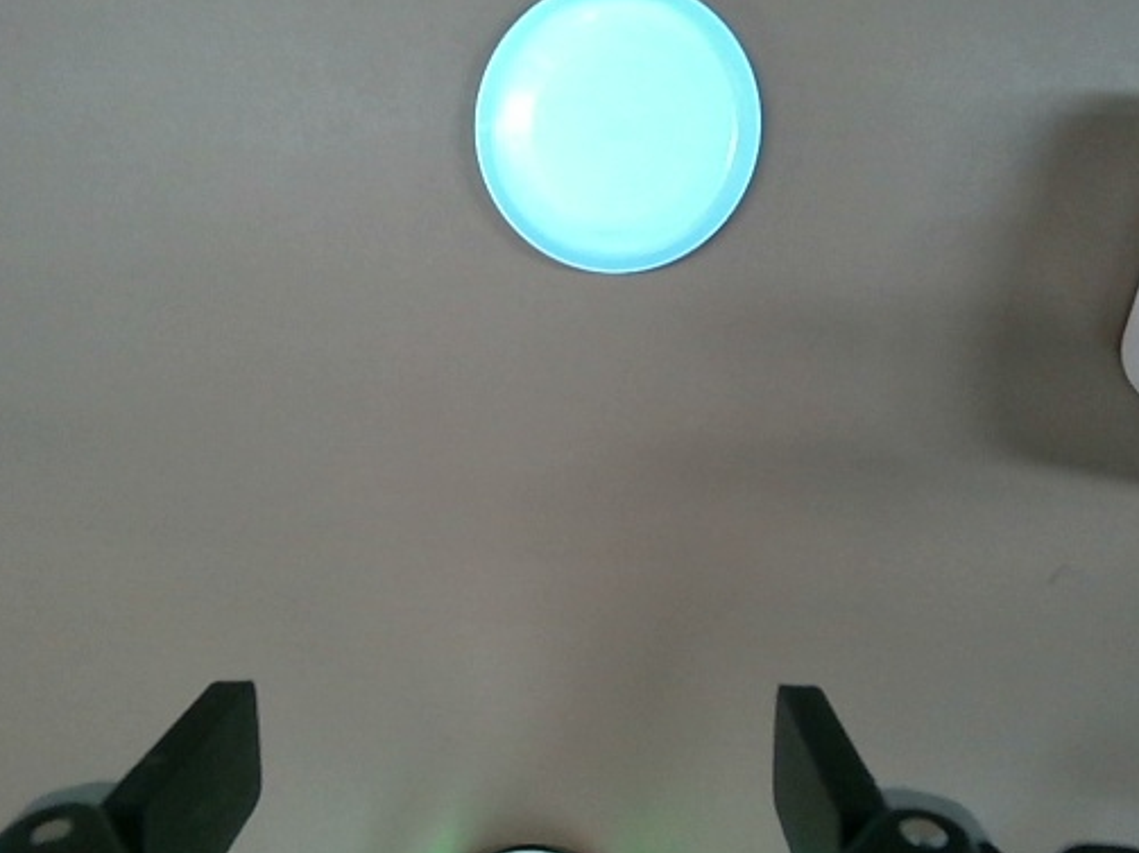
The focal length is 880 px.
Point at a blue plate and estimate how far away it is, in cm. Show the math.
Pixel: (617, 127)
Endpoints: (476, 125), (759, 125)
Span in the image = 759 - 476 = 283 px
True span ≈ 18.4 cm
Depth = focal length * true span / span in the image = 880 * 18.4 / 283 = 57.2 cm
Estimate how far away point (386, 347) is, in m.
0.627
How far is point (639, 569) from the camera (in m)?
0.661
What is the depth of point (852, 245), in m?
0.599
